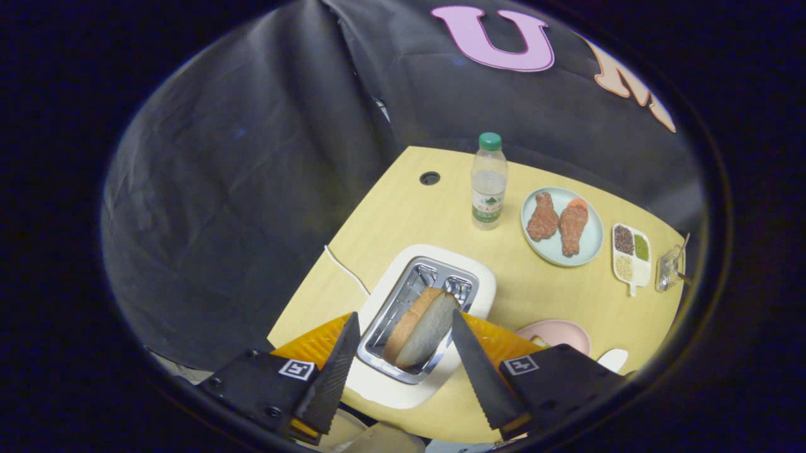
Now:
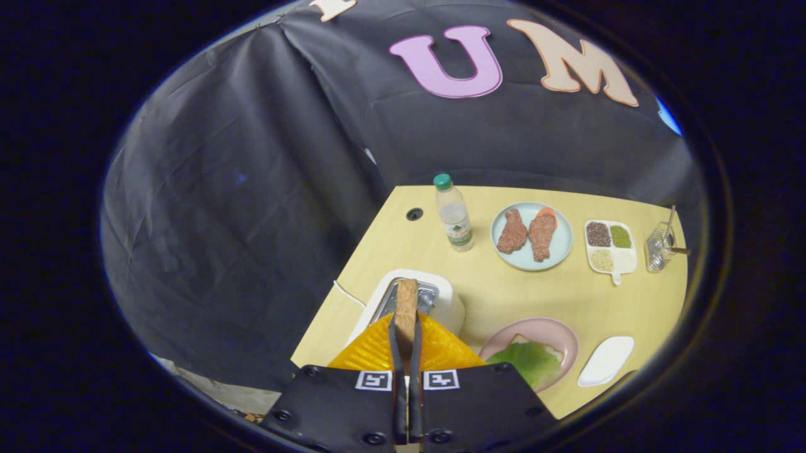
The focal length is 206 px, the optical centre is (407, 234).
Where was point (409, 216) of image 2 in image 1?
[422, 180]
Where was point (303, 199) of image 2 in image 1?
[301, 149]
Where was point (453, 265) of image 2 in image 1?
[473, 245]
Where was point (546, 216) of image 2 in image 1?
[579, 208]
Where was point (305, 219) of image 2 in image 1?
[299, 173]
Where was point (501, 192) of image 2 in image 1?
[531, 173]
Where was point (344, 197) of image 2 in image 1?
[348, 152]
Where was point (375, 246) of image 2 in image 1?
[378, 211]
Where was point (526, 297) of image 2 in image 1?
[549, 294]
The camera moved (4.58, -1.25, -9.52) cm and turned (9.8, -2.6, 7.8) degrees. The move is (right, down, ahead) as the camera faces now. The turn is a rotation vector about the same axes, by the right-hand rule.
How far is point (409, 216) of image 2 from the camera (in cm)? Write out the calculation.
Same point in image 1: (422, 180)
Lens distortion: too large to triangulate
Depth by eye ≈ 67.1 cm
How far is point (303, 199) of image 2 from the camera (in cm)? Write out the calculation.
Same point in image 1: (301, 149)
Lens distortion: too large to triangulate
Depth by eye ≈ 66.6 cm
